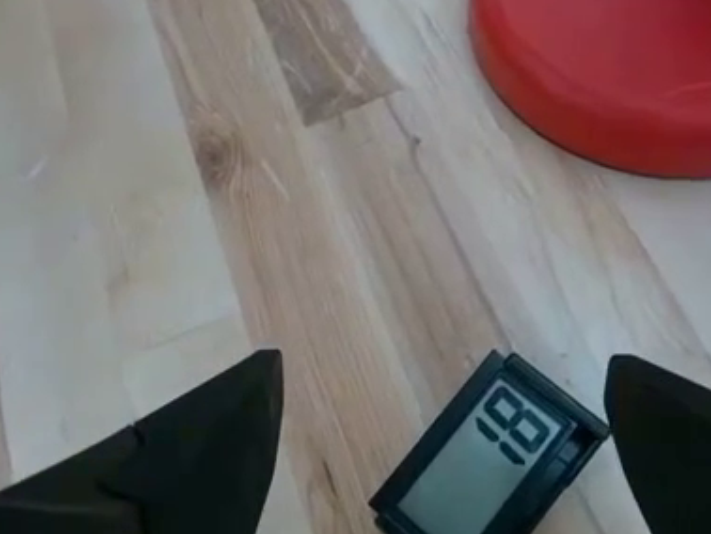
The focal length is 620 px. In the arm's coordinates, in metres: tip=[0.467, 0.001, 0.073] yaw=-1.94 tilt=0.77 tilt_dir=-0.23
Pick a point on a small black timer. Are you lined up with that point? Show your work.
Small black timer: at (491, 474)
Spot straight below the gripper: (460, 437)
Gap right in the image ≈ 0.008 m
Gap up in the image ≈ -0.010 m
Image right, in the arm's axes = (cos(yaw), sin(yaw)) = (cos(-1.94), sin(-1.94)) = (-0.361, -0.933)
Image up, in the arm's axes = (-sin(yaw), cos(yaw)) = (0.933, -0.361)
Move = gap right × image right + gap up × image up = 0.008 × (-0.361, -0.933) + (-0.010) × (0.933, -0.361) = (-0.012, -0.004) m
Goal = tip + move = (0.467, 0.001) + (-0.012, -0.004) = (0.455, -0.003) m
Distance to move = √((-0.012)² + (-0.004)²) = 0.013 m
Lined up (within 0.02 m)? 0.013 < 0.02, so yes
